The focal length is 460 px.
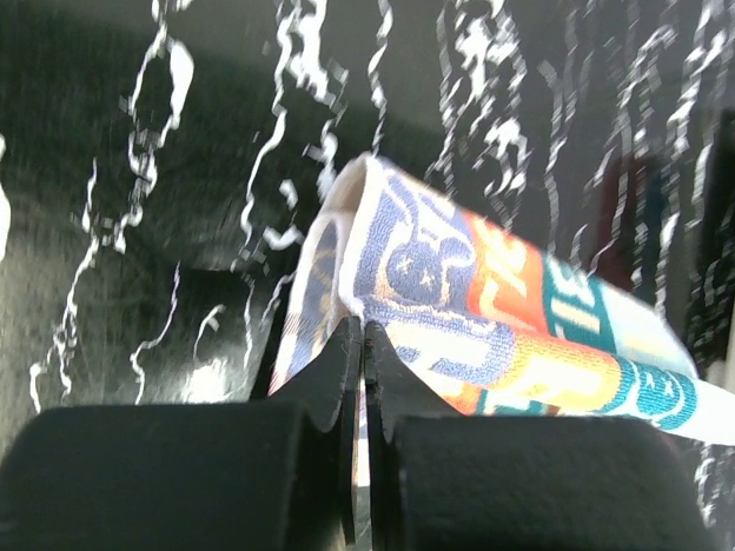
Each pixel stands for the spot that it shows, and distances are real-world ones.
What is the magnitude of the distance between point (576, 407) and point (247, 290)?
15.5 cm

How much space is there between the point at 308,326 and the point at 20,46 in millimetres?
142

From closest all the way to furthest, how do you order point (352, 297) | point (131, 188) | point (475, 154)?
1. point (352, 297)
2. point (131, 188)
3. point (475, 154)

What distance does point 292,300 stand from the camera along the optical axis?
0.20m

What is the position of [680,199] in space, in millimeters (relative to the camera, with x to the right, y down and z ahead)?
(257, -62, 372)

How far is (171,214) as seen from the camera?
18.8 centimetres

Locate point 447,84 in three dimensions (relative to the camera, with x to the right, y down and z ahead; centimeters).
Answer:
(4.3, -10.4, 24.9)

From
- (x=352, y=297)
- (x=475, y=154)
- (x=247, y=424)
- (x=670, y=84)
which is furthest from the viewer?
(x=670, y=84)

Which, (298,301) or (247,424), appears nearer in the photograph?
(247,424)

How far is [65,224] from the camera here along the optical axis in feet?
0.56

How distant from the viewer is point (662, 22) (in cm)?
33.9

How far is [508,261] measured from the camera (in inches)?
9.56

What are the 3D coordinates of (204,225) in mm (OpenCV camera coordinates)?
(-69, -21, 195)

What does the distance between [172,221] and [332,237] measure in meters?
0.07

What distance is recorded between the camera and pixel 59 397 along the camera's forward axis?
0.17 meters

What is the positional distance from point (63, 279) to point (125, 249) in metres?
0.02

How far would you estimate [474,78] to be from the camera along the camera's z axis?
25.8 cm

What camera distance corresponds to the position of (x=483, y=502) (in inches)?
1.51

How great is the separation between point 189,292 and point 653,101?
0.35m

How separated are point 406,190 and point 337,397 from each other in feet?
0.44

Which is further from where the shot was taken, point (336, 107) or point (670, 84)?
point (670, 84)

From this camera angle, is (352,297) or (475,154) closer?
(352,297)

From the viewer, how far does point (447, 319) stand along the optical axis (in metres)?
0.17
